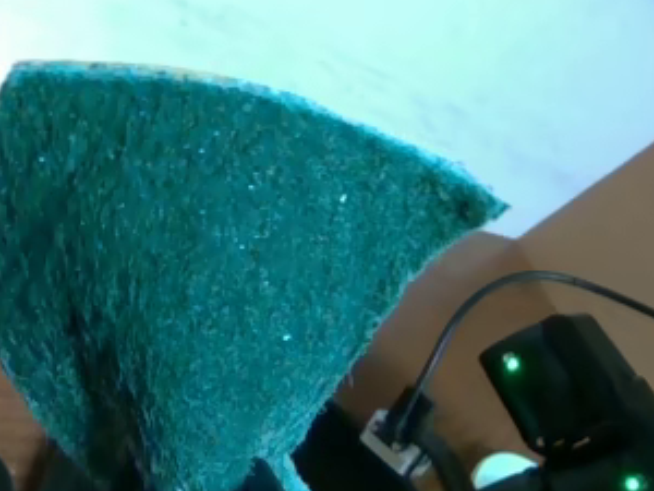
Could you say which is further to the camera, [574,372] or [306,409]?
[574,372]

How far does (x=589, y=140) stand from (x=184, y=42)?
1.951ft

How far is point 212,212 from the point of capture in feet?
0.285

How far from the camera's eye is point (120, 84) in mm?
86

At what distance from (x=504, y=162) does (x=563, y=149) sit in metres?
0.081

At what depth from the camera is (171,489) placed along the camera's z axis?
85 millimetres

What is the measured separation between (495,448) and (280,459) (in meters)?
0.714

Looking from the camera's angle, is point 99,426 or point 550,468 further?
point 550,468

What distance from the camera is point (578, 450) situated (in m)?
0.433

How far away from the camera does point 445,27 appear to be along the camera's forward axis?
0.684m

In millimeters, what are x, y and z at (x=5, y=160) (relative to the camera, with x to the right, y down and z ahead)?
(-41, -11, 86)

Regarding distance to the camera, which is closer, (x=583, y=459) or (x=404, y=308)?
(x=583, y=459)

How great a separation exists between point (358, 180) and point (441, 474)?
0.430 m

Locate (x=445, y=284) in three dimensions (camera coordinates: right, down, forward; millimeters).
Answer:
(140, 48, 909)

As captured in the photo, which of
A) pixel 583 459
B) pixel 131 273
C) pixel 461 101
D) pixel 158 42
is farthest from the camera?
pixel 461 101

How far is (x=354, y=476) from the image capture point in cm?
50.7

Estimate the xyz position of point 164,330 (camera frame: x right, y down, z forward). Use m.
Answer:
(-0.020, 0.011, 0.085)

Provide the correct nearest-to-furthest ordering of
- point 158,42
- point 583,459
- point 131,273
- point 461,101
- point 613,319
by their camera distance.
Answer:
point 131,273 → point 583,459 → point 158,42 → point 461,101 → point 613,319

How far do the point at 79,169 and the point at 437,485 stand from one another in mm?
481

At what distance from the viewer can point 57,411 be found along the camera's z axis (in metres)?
0.088

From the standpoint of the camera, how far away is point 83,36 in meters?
0.518

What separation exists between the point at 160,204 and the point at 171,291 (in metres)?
0.011

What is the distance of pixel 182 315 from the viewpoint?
0.282ft
